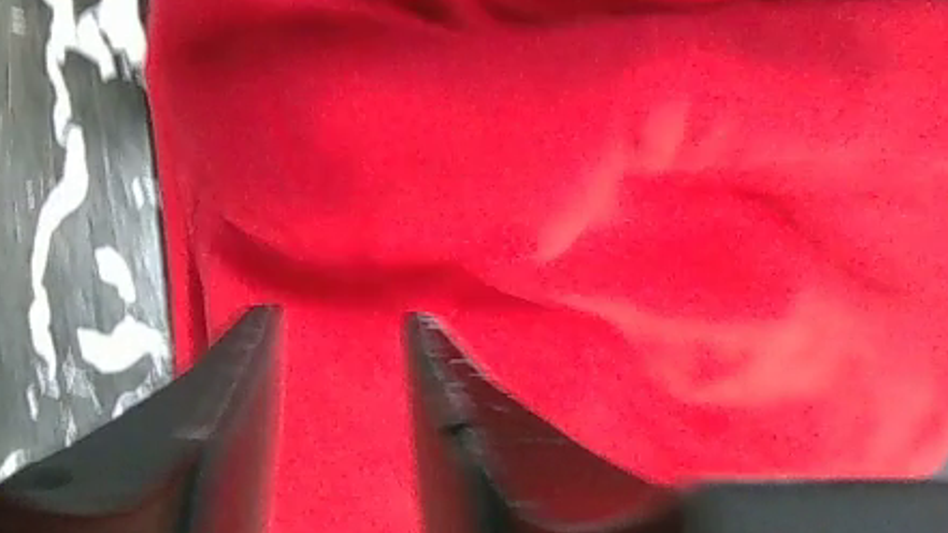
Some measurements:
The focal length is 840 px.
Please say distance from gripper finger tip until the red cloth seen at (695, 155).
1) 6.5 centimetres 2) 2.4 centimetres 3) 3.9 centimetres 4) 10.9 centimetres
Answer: 4
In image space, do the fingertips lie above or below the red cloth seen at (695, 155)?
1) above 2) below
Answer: 2
